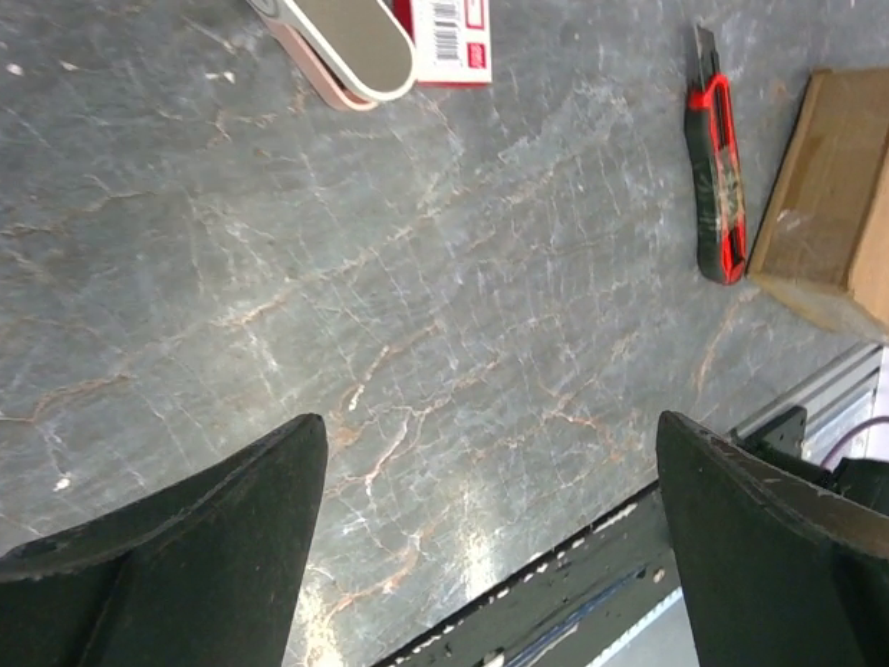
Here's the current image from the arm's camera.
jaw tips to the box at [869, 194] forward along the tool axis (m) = 0.266
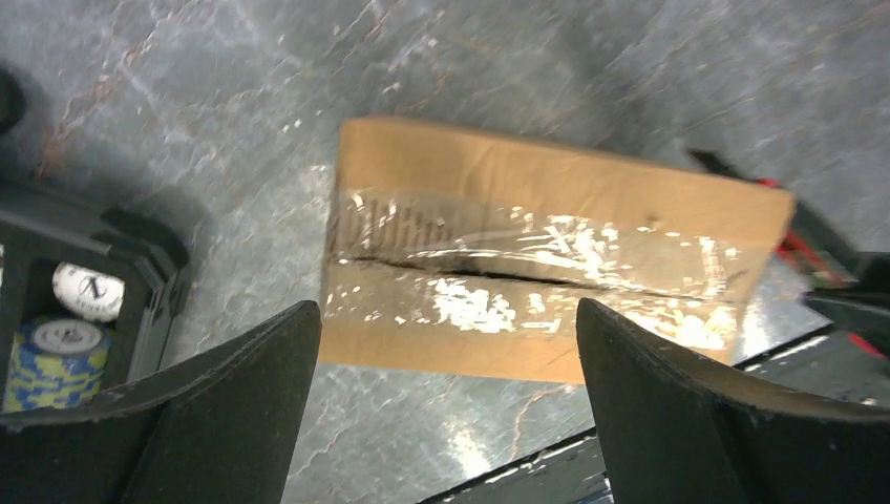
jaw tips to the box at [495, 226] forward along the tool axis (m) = 0.033
